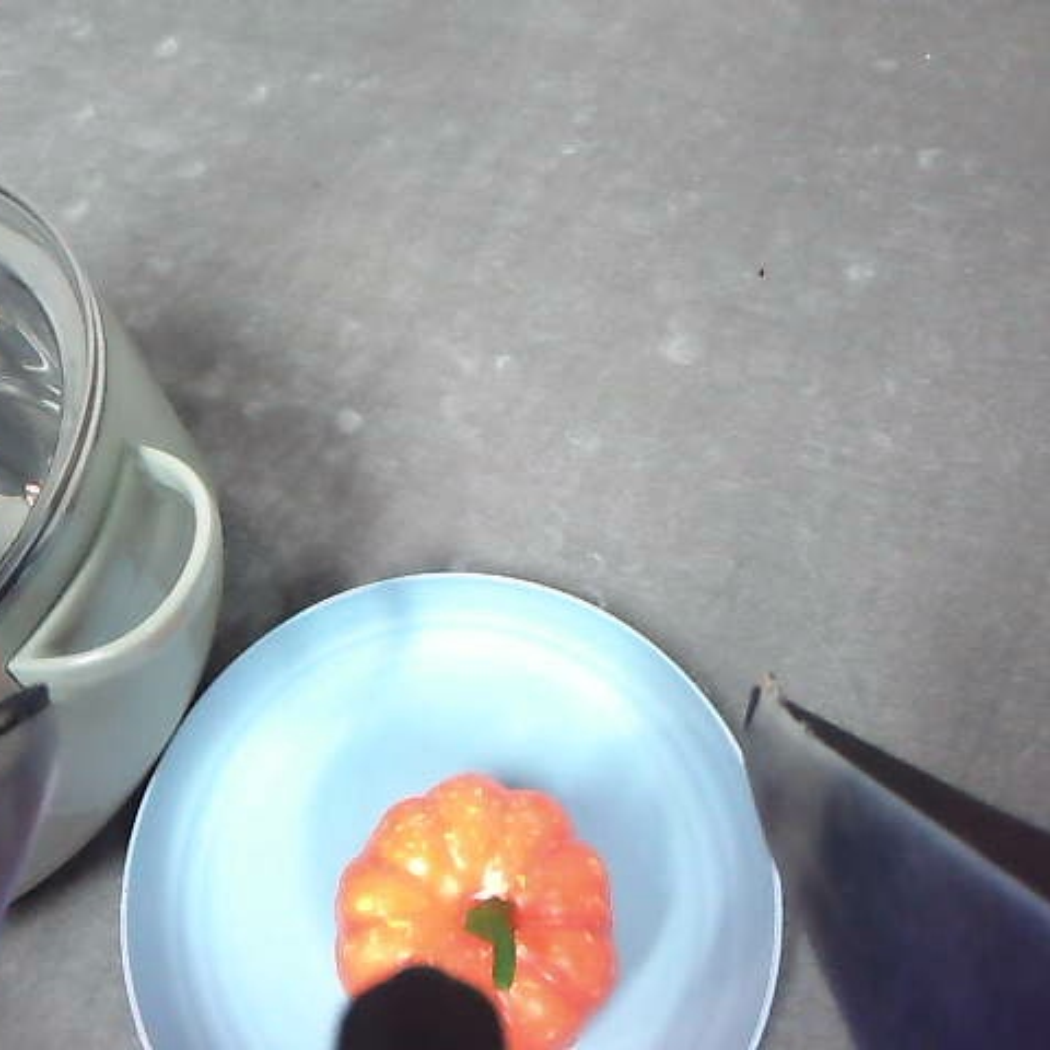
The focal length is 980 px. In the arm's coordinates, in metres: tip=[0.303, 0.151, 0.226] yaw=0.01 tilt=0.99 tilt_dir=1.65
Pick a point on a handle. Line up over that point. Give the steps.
Handle: at (112, 657)
Going straight down, the gripper lands at: (451, 957)
Offset right in the image ≈ -0.080 m
Offset up in the image ≈ 0.057 m
Image right, in the arm's axes = (cos(yaw), sin(yaw)) = (cos(0.01), sin(0.01)) = (1.000, 0.010)
Image up, in the arm's axes = (-sin(yaw), cos(yaw)) = (-0.010, 1.000)
Move = offset right × image right + offset up × image up = -0.080 × (1.000, 0.010) + 0.057 × (-0.010, 1.000) = (-0.081, 0.056) m
New position = tip + move = (0.303, 0.151) + (-0.081, 0.056) = (0.222, 0.207) m
Length of the move = √((-0.081)² + 0.056²) = 0.098 m
Lined up already (within 0.02 m)? 0.098 ≥ 0.02, so no
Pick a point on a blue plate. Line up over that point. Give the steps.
Blue plate: at (418, 679)
Going straight down, the gripper lands at: (451, 957)
Offset right in the image ≈ -0.012 m
Offset up in the image ≈ 0.103 m
Image right, in the arm's axes = (cos(yaw), sin(yaw)) = (cos(0.01), sin(0.01)) = (1.000, 0.010)
Image up, in the arm's axes = (-sin(yaw), cos(yaw)) = (-0.010, 1.000)
Move = offset right × image right + offset up × image up = -0.012 × (1.000, 0.010) + 0.103 × (-0.010, 1.000) = (-0.013, 0.103) m
New position = tip + move = (0.303, 0.151) + (-0.013, 0.103) = (0.290, 0.254) m
Length of the move = √((-0.013)² + 0.103²) = 0.104 m
Lined up already (within 0.02 m)? 0.104 ≥ 0.02, so no
